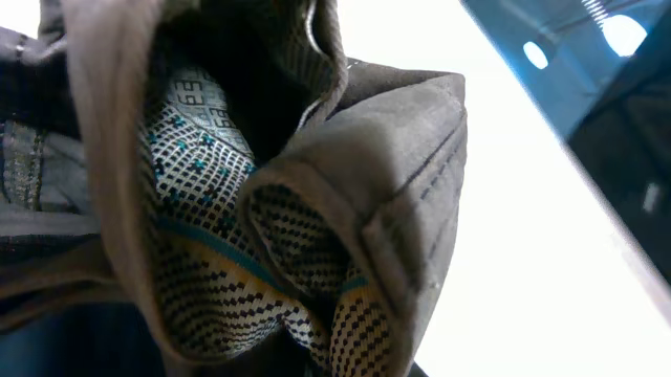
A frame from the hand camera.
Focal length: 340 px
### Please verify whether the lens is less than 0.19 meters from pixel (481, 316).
No.

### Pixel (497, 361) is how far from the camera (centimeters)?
38.1

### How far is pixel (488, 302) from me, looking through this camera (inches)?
14.3

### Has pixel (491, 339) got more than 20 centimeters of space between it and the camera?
Yes.

